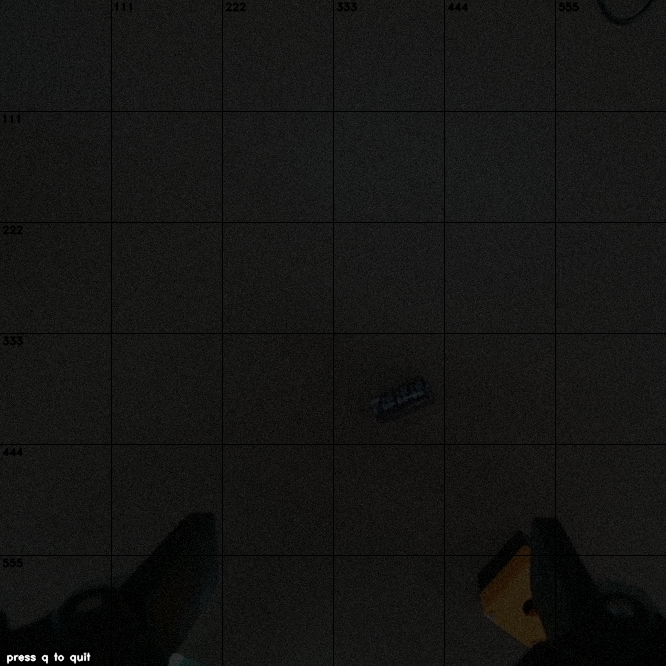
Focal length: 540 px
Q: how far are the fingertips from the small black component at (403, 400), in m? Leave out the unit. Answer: 0.387
